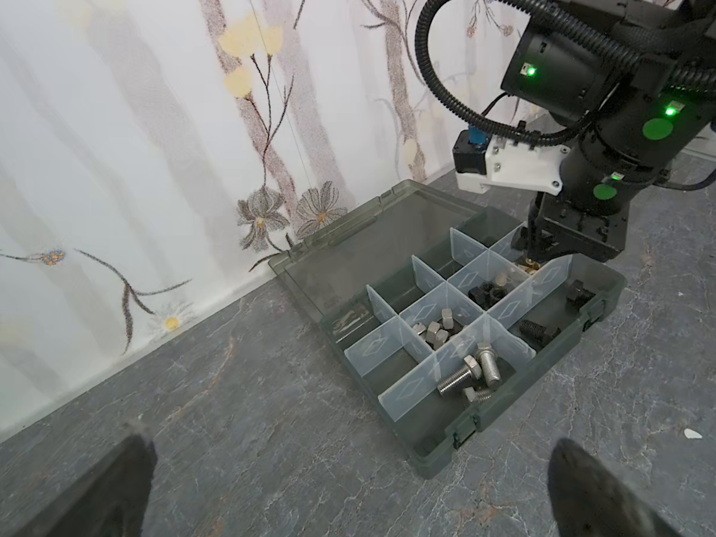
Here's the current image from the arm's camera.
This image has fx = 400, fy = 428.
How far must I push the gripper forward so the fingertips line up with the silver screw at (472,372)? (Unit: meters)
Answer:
About 0.243 meters.
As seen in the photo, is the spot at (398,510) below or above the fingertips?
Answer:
Below.
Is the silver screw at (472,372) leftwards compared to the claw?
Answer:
no
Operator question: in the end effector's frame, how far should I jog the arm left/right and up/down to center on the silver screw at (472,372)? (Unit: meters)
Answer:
0.134 meters right and 0.227 meters down.
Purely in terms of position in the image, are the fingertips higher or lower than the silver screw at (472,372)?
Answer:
Lower.
